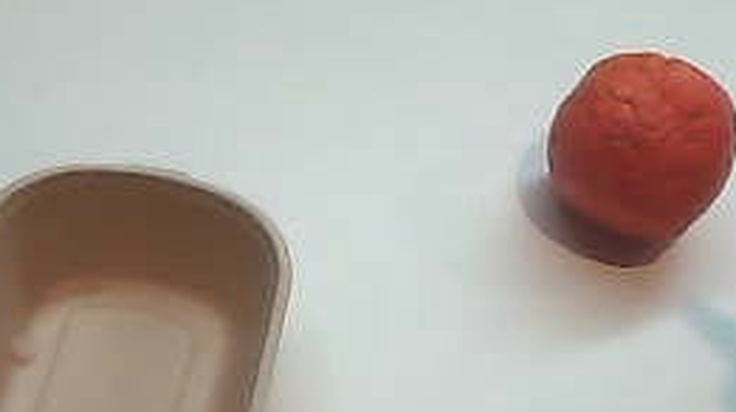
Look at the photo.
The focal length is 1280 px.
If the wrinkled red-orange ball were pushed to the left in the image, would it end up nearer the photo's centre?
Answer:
yes
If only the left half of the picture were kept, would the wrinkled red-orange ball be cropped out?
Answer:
yes
